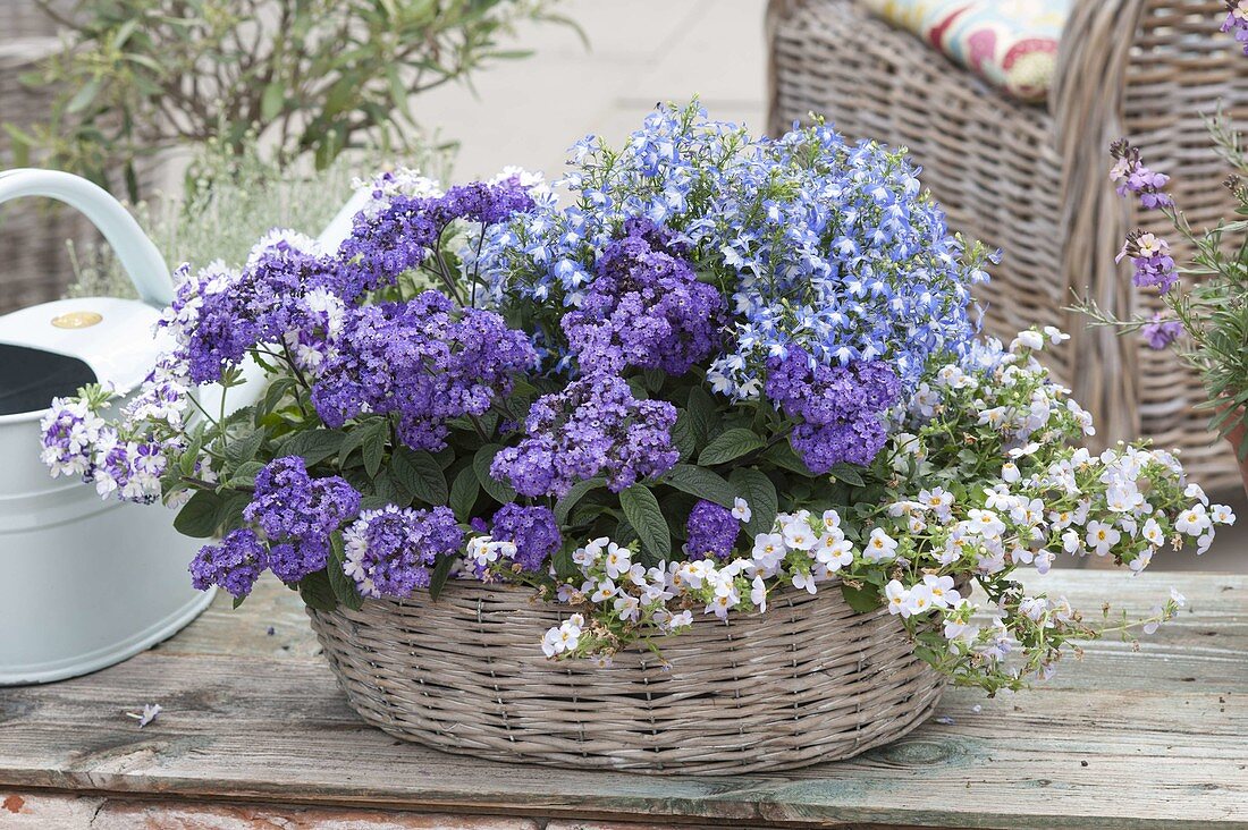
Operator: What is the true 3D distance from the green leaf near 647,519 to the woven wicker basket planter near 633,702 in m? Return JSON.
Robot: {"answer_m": 0.14}
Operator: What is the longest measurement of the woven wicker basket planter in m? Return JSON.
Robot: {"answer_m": 0.39}
